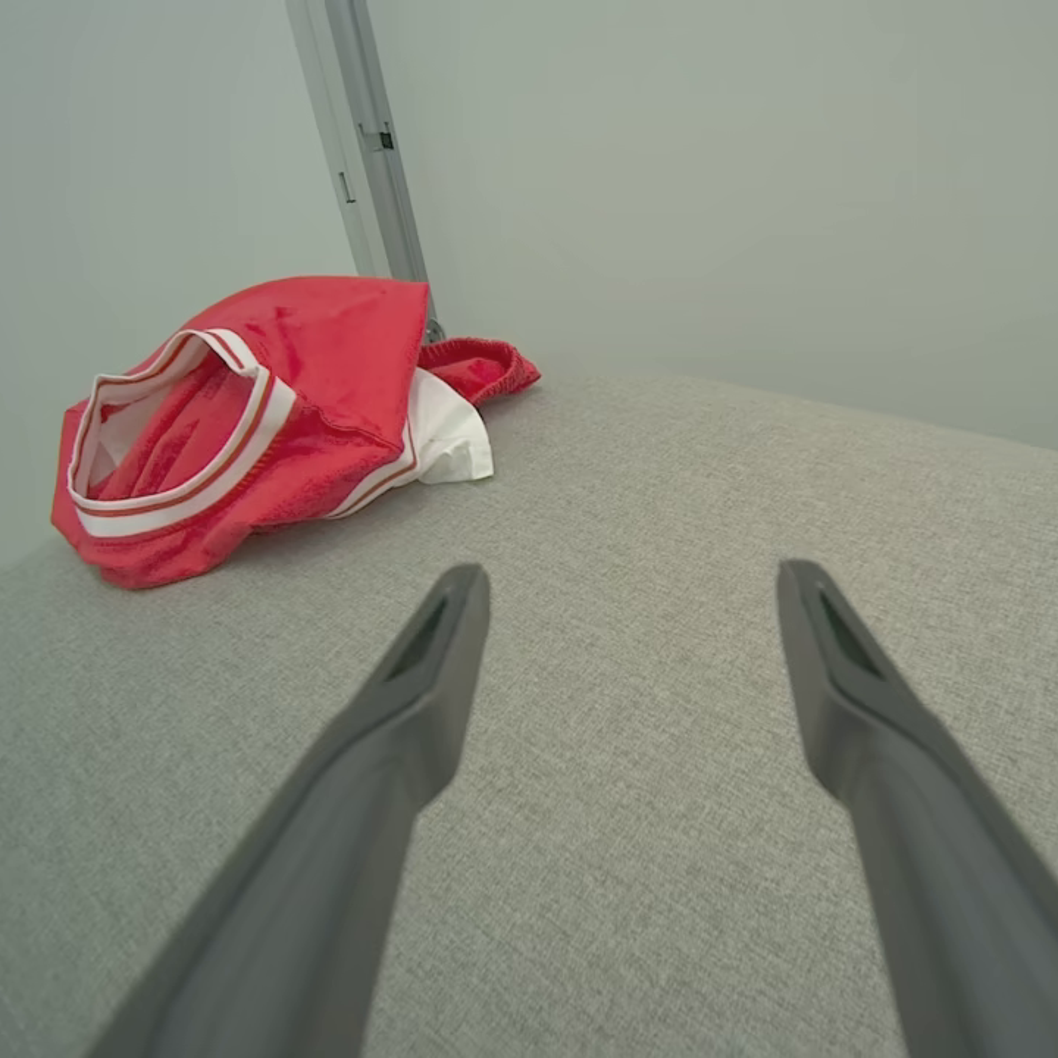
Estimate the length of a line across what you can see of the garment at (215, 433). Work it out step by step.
Physical size: about 27.0 cm
Endpoints: (56, 488), (490, 341)
Apparent size = sqrt((490 - 56)^2 + (488 - 341)^2) = 458 px
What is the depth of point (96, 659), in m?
0.330
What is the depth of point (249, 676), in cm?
30.5
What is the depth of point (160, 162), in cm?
71.5
